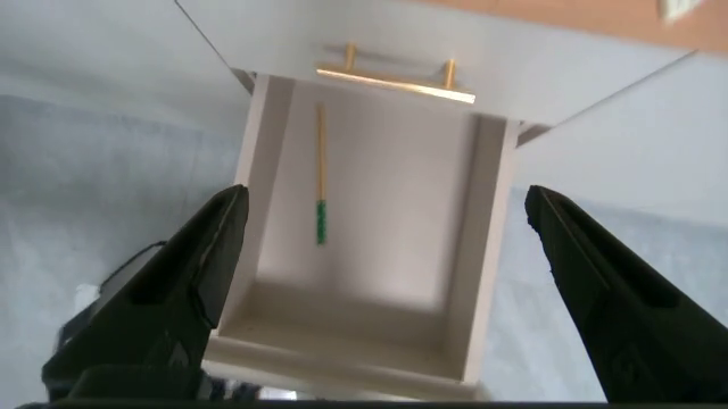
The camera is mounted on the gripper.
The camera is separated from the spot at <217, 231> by 0.10 metres.
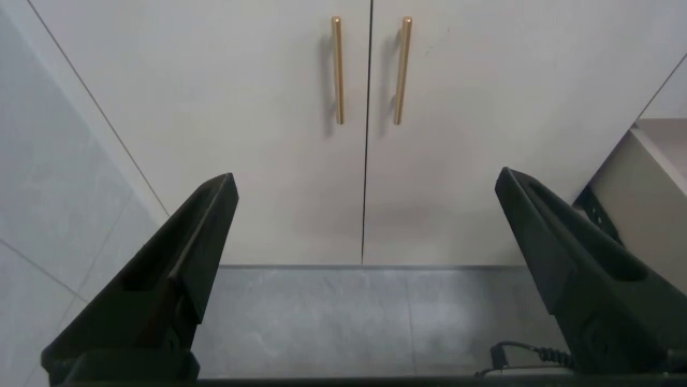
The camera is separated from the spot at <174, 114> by 0.49 metres.
